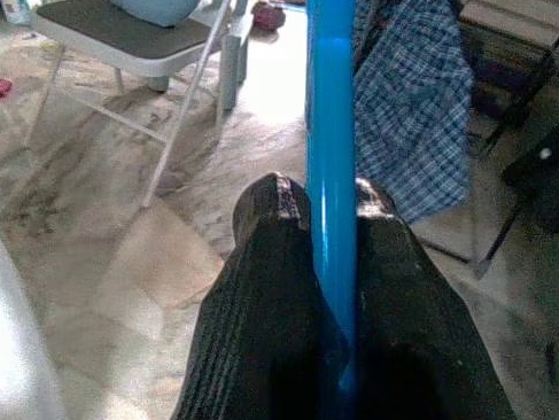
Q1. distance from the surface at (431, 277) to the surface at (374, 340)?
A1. Approx. 0.5 inches

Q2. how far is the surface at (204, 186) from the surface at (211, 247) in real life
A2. Approx. 8.6 inches

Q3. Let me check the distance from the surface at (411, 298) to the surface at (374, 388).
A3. Approx. 0.5 inches

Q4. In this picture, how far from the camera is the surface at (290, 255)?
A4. Approx. 2.7 inches

